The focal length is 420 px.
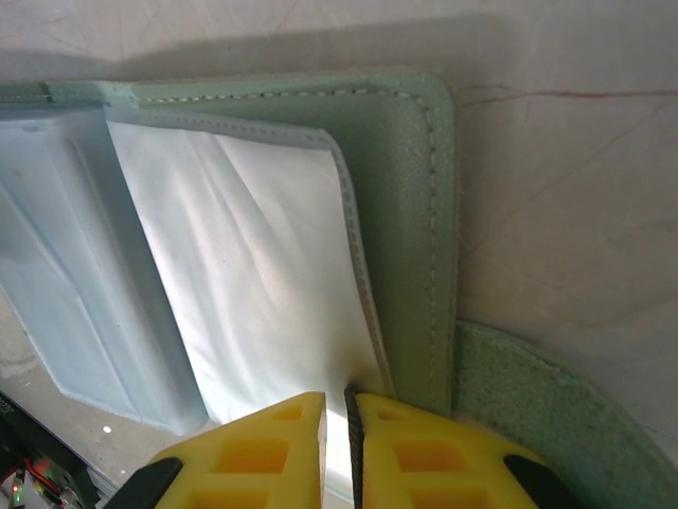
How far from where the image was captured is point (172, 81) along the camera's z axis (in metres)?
0.079

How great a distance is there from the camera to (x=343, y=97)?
6.3 centimetres

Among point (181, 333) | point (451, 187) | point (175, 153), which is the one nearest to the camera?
point (451, 187)

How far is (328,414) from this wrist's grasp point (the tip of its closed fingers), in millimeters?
5

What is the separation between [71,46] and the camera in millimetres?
92

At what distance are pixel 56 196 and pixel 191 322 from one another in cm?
4.4

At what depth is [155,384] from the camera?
11.9 cm

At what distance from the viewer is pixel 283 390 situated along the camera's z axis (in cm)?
10.0

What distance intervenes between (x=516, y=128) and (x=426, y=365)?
44mm

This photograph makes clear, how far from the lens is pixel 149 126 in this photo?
8.2 centimetres

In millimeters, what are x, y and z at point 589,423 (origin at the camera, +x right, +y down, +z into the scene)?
(40, 26, 65)

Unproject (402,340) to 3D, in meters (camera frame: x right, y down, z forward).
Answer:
(0.013, 0.016, 0.077)

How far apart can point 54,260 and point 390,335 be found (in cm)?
9.5

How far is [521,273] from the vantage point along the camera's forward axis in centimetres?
6.2

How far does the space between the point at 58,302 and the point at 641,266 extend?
142mm

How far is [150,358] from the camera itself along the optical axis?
0.376 feet

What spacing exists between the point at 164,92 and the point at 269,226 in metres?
0.033

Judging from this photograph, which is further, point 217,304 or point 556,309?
point 217,304

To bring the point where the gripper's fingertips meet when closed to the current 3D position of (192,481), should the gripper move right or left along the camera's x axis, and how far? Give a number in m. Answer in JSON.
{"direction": "left", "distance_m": 0.021}

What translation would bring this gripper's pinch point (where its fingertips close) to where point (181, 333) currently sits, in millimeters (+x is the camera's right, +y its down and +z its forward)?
(-42, -14, 18)

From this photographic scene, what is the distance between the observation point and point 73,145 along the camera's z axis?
90mm

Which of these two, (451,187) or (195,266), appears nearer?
(451,187)

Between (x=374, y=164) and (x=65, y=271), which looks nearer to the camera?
(x=374, y=164)

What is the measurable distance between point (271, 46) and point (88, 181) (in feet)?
0.182

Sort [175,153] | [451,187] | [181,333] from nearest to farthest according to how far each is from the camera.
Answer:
1. [451,187]
2. [175,153]
3. [181,333]

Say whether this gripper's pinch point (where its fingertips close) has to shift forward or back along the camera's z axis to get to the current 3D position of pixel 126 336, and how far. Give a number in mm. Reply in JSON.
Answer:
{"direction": "forward", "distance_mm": 20}

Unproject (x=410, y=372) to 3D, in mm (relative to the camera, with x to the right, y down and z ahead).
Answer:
(15, 22, 80)
